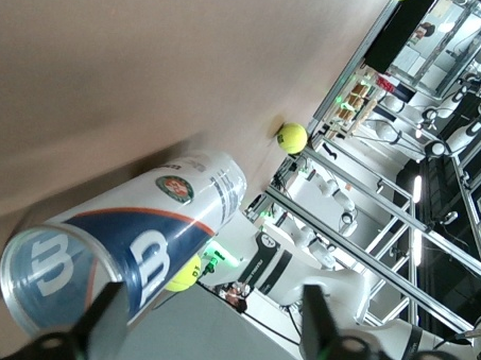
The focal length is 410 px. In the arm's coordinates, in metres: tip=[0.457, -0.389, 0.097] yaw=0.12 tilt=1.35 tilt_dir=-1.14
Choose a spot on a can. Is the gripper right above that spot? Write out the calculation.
Can: pixel (126, 245)
Where the gripper would land: (21, 167)
Error right in the image ≈ -0.002 m
Error up in the image ≈ -0.034 m
Image right, in the arm's axes = (cos(yaw), sin(yaw)) = (cos(0.12), sin(0.12)) = (0.993, 0.120)
Image up, in the arm's axes = (-sin(yaw), cos(yaw)) = (-0.120, 0.993)
Move = error right · image right + error up · image up = -0.002 · (0.993, 0.120) + (-0.034) · (-0.120, 0.993) = (0.002, -0.034) m
Target = tip + move = (0.457, -0.389) + (0.002, -0.034) = (0.459, -0.423) m
Length of the move = √(0.002² + (-0.034)²) = 0.034 m
Lined up (within 0.02 m)? 0.034 ≥ 0.02, so no
